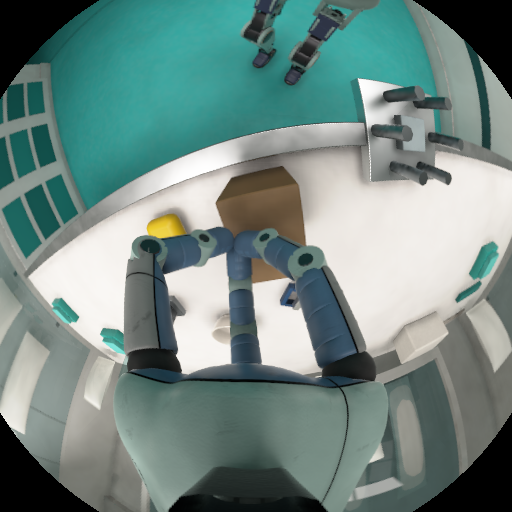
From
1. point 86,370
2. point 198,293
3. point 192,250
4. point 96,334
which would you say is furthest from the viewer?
point 86,370

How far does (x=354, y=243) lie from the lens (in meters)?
0.254

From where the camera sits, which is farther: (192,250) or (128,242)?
(128,242)

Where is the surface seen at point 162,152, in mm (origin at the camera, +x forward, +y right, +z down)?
(879, -573, -634)

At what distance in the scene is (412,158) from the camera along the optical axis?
14.8cm

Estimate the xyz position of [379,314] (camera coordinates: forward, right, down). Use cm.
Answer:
(38.2, 32.5, 15.4)

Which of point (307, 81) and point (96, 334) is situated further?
point (307, 81)

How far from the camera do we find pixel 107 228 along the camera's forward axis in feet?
0.785

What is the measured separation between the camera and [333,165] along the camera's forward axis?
187 mm

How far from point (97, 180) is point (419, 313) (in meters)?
2.001

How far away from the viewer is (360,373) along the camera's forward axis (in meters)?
0.039

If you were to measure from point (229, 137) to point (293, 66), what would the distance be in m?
0.544

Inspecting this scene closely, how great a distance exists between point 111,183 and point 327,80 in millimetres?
1571

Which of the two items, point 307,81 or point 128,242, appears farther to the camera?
point 307,81

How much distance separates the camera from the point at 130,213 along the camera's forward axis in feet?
0.740

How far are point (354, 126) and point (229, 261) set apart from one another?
7.71 inches

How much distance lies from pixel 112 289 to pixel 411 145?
609 millimetres

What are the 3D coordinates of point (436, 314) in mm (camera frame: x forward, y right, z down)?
(400, 662, 215)

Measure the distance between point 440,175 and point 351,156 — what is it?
0.119m

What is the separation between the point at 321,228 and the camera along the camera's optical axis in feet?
0.790

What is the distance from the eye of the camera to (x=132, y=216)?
22.9 centimetres

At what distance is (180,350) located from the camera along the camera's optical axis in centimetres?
51.2

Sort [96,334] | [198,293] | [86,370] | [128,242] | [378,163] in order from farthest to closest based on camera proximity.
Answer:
[86,370] > [96,334] > [198,293] > [128,242] > [378,163]
